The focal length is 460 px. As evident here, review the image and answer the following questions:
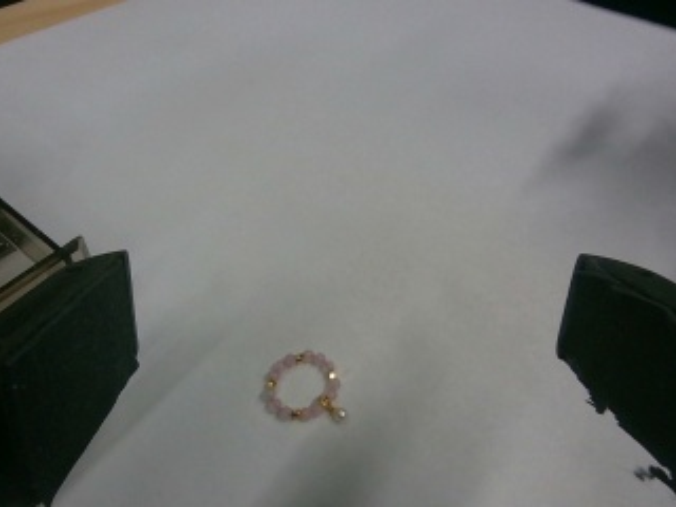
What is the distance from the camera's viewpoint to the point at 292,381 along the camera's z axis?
6.66 inches

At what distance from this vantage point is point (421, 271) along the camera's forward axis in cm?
21.0

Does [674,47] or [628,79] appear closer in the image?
[628,79]

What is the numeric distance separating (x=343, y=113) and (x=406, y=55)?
8.7 centimetres

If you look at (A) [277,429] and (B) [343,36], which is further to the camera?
(B) [343,36]

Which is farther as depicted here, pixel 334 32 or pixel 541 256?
pixel 334 32

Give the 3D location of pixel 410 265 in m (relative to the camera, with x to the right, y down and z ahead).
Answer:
(0.033, 0.005, 0.211)

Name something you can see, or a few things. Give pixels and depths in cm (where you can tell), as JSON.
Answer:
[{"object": "bead ring", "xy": [305, 387]}, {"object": "worktop", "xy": [364, 159], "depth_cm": 25.3}]

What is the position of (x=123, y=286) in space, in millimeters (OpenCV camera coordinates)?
(-40, 6, 82)

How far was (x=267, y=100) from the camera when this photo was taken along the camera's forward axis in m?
0.278

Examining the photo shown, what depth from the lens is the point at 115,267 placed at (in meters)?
0.080

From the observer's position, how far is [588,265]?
0.078 metres

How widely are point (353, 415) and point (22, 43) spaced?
1.051ft

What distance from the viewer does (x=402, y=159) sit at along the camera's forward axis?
0.257m

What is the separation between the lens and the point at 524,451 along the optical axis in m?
0.165

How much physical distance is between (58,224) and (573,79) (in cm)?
33.7

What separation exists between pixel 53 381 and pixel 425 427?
0.434ft

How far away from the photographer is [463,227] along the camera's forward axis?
9.05 inches
